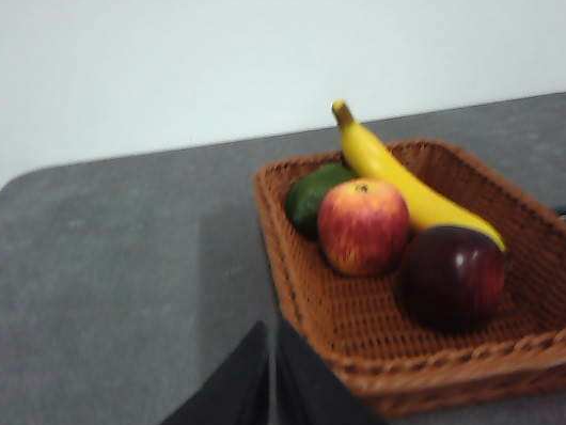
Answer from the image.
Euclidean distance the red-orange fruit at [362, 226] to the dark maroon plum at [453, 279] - 7.5 cm.
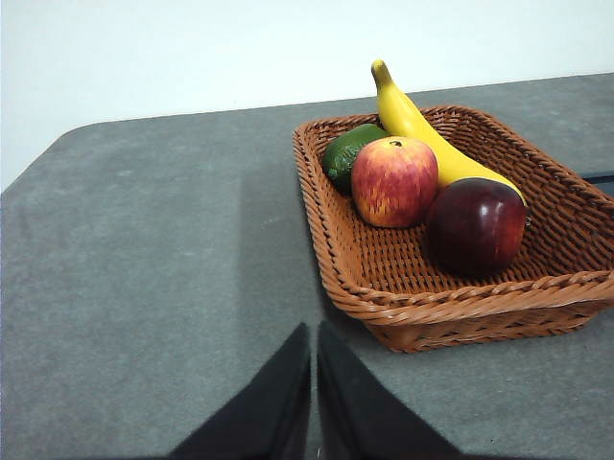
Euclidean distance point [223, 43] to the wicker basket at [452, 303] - 58.1 cm.
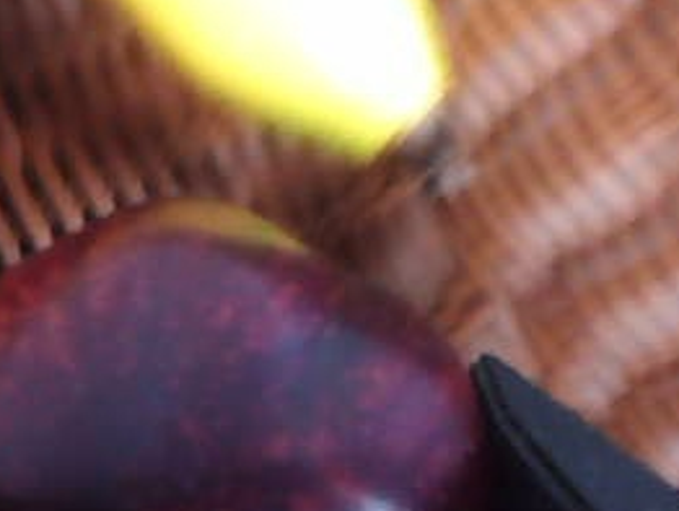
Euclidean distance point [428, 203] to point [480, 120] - 1.8 cm.
